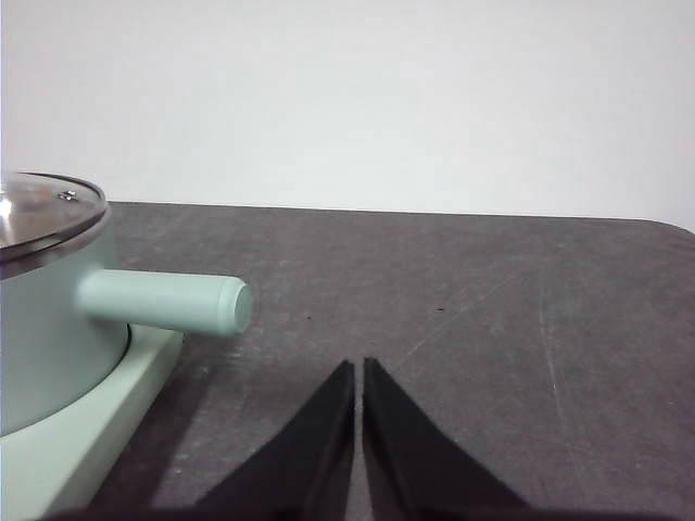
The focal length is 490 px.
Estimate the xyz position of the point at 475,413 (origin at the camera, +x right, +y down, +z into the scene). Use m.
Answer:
(0.083, 0.108, 0.344)

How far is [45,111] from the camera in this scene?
0.705 meters

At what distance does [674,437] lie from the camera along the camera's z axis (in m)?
0.326

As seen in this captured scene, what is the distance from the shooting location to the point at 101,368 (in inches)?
10.93

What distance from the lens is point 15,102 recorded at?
0.701 m

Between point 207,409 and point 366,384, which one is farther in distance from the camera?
point 207,409

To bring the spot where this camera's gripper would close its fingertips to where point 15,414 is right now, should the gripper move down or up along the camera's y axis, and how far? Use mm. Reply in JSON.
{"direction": "down", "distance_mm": 46}

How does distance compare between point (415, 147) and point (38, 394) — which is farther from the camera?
point (415, 147)

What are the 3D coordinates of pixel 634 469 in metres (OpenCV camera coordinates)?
(0.171, 0.129, 0.301)

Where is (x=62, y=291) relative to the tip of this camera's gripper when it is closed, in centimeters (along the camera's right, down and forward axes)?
(-14.5, -1.4, 11.8)

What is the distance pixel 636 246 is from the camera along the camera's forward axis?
2.110ft

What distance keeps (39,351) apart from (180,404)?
124 mm

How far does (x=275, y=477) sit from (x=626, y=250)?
2.175 ft

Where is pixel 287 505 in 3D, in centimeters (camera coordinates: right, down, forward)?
(-0.9, 3.3, 6.6)

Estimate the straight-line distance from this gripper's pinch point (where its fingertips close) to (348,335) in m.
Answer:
0.309

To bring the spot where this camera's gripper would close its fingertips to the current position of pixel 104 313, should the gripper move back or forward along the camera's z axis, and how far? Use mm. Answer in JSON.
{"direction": "forward", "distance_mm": 130}

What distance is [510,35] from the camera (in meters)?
0.644

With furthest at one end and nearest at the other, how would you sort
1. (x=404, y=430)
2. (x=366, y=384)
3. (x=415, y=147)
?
(x=415, y=147) > (x=366, y=384) > (x=404, y=430)

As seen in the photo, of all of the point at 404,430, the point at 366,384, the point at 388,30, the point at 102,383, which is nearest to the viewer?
the point at 404,430

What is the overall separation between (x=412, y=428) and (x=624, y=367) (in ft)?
1.242

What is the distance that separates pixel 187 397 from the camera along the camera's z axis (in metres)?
0.351

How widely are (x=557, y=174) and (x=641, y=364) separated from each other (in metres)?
0.381

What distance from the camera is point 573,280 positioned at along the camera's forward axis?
543 millimetres

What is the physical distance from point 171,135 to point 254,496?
2.382 feet

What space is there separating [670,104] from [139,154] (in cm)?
75.2

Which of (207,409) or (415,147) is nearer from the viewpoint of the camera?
(207,409)

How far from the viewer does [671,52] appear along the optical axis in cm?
64.0
